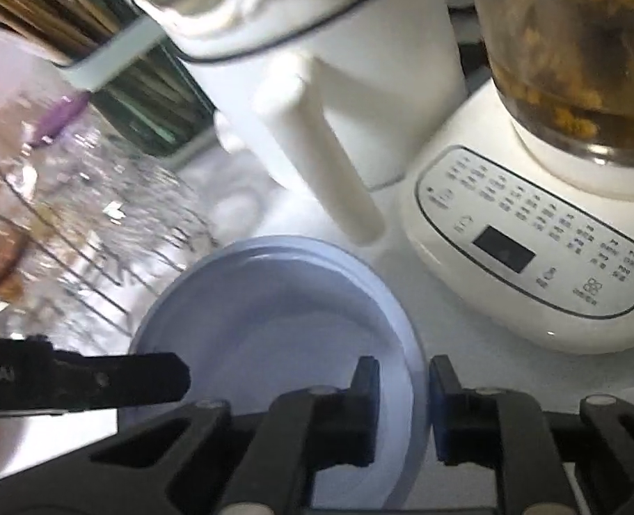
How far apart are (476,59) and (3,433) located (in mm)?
498

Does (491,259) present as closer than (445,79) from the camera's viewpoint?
Yes

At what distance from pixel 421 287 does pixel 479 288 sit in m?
0.058

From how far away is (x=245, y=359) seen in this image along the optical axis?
0.646 feet

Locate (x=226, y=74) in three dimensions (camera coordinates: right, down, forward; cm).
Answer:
(-5.2, -9.9, 26.6)

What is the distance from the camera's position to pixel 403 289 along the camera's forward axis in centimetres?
29.0

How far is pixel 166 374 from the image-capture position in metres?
0.179

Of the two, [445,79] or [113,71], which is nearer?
[445,79]

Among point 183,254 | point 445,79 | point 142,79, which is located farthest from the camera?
point 142,79

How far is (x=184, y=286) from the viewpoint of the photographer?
18.4cm

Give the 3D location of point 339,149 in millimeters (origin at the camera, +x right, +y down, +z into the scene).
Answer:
(10, -51, 243)

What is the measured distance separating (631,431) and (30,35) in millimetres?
429

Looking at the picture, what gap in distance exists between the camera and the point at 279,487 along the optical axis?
2.53 inches

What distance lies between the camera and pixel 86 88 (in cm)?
36.5

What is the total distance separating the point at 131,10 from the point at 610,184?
365mm

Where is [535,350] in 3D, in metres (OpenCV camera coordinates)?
(0.107, 0.047, 0.236)

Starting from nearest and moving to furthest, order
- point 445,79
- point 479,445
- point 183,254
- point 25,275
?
point 479,445, point 25,275, point 445,79, point 183,254

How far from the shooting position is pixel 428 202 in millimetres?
269

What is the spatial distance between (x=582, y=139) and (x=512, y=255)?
0.211 ft

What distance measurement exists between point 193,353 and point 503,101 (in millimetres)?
190

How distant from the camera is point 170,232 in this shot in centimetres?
32.8

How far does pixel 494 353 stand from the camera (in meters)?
0.245

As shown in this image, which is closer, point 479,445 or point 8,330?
point 479,445
